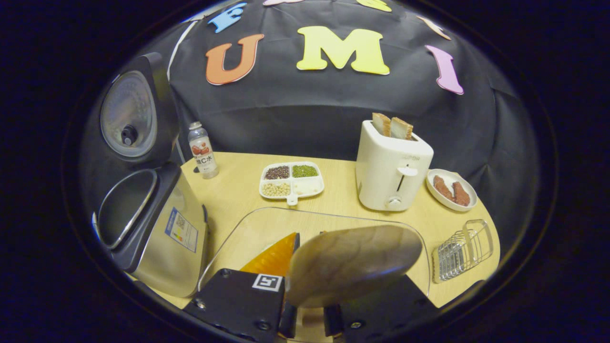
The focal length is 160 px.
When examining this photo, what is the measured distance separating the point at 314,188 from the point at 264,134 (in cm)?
38.3

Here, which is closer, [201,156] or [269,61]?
[201,156]

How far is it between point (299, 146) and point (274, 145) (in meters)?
0.10

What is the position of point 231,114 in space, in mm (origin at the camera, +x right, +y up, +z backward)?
(-328, 296, -554)

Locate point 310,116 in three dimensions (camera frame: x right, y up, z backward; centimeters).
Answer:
(0.9, 25.0, -53.3)

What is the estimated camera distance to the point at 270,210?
0.30 m

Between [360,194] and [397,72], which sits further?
[397,72]

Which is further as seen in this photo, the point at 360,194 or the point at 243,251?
the point at 360,194

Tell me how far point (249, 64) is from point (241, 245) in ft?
2.28

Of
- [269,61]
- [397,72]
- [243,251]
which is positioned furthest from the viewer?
[269,61]

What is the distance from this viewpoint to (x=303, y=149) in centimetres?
60.8

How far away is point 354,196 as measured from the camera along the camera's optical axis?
339 millimetres

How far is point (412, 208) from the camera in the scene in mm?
284

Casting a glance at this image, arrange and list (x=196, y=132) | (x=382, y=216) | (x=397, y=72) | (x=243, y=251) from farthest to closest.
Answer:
(x=397, y=72) → (x=196, y=132) → (x=382, y=216) → (x=243, y=251)

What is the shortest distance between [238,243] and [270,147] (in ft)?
1.56

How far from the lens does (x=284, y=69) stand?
0.45m

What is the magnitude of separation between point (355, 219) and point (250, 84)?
0.64 m

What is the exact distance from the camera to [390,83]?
1.341ft

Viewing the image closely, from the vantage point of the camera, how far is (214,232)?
0.25 meters

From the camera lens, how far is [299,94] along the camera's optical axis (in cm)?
49.5

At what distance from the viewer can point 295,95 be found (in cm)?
50.0

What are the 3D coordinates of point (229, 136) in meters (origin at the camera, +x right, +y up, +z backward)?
(-0.350, 0.198, -0.609)

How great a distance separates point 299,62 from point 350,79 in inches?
8.06
